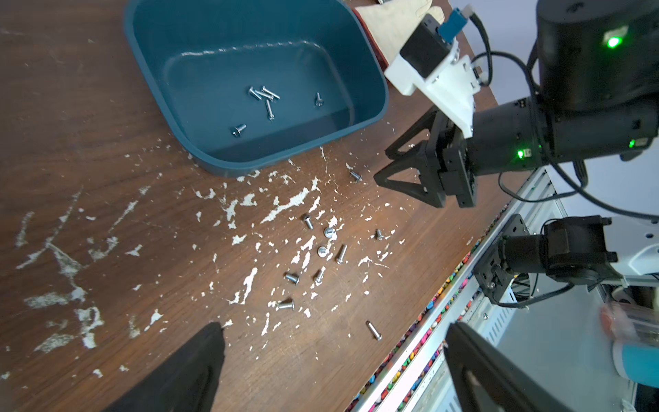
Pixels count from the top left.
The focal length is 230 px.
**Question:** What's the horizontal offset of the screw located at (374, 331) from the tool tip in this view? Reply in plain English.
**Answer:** Just about 0.053 m to the right.

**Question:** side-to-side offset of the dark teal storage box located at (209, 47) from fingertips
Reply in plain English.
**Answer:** 0.138 m to the left, more or less.

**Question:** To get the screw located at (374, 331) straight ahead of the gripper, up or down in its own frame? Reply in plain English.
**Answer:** Move down.

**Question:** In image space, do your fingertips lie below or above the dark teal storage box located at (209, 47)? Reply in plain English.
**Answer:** In the photo, the fingertips are below the dark teal storage box located at (209, 47).

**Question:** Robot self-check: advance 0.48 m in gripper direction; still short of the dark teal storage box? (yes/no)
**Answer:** No

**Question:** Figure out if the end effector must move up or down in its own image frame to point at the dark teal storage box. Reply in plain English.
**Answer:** Up, in the image.

